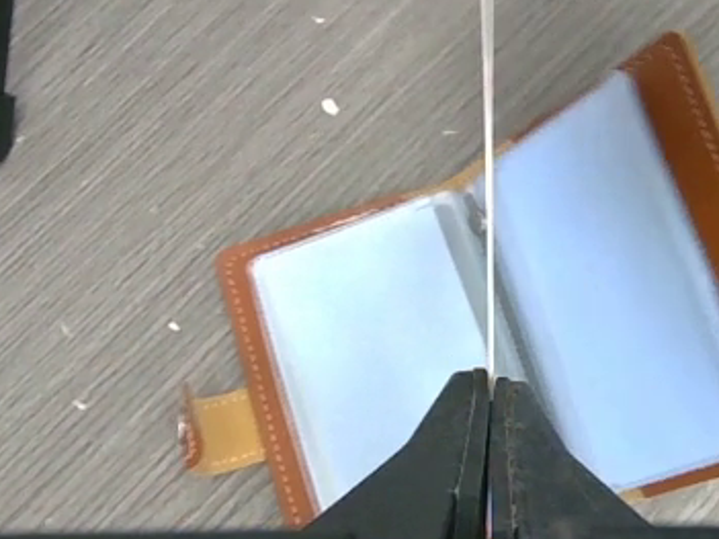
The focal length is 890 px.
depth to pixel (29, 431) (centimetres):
27.1
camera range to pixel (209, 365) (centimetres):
26.5
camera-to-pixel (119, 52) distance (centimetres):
29.4
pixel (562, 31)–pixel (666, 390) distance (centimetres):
12.2
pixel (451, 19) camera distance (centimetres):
27.7
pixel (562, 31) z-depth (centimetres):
27.0
